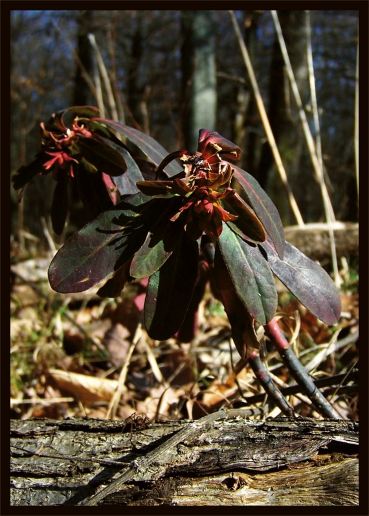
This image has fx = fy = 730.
The depth of the dry grass blade at column 310, row 145 is seven hundred ninety-two millimetres.
Between the twig at column 267, row 122 and the fallen log at column 186, row 462, the one that lies farther from the camera is the twig.
